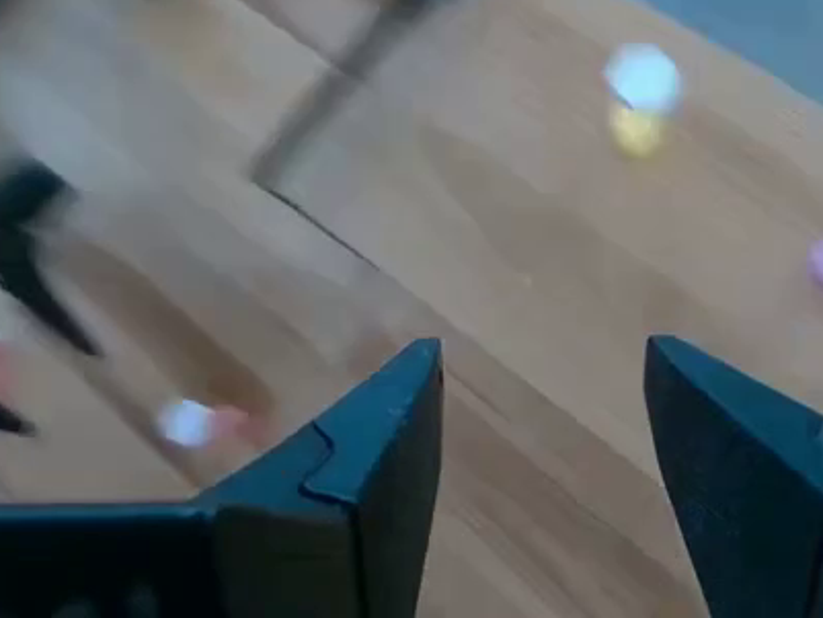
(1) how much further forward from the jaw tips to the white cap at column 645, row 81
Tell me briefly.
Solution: Roughly 0.19m ahead of the tips.
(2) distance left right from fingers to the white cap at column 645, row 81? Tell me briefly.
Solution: Estimate: 0.05m to the right.
